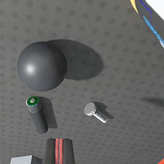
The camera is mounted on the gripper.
The vector from the bolt at (92,110) to the battery at (37,114) has a length of 6 centimeters.
Relative to the camera, the battery at (37,114) sits at a depth of 19 centimeters.
The ball at (42,66) and the bolt at (92,110) differ in depth, and the closer of them is the ball.
Out of pixel (79,92) and pixel (79,143), the one further from the camera is pixel (79,143).
